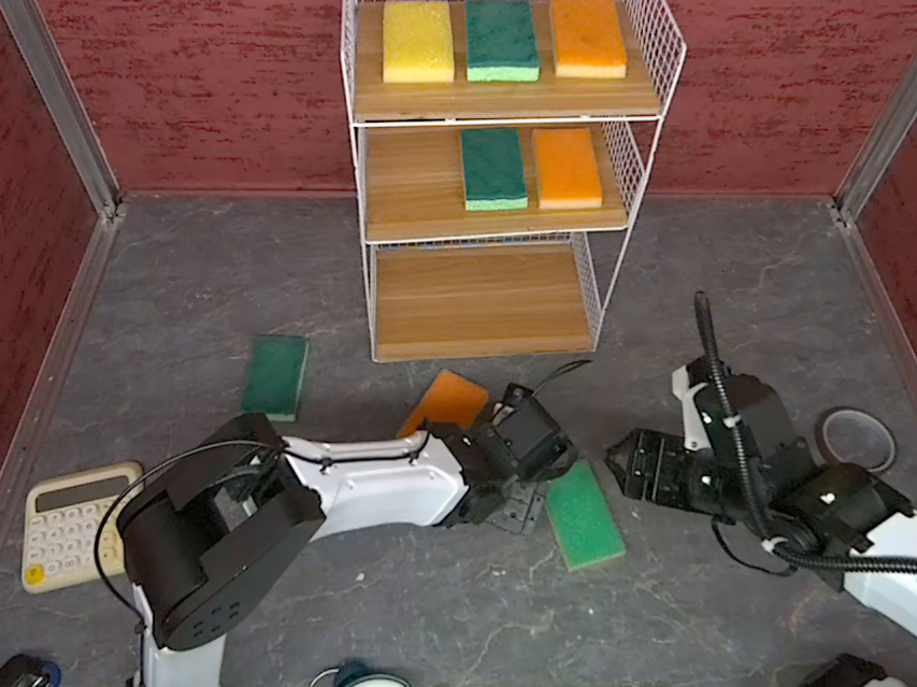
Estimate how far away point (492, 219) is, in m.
0.867
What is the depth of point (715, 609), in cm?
85.1
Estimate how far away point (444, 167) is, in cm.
92.4
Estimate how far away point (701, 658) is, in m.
0.819
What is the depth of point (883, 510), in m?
0.561
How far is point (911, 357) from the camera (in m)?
1.113
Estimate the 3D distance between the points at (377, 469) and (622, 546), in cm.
42.5
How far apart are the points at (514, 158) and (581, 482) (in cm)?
39.1
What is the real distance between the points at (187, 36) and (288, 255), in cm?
33.5
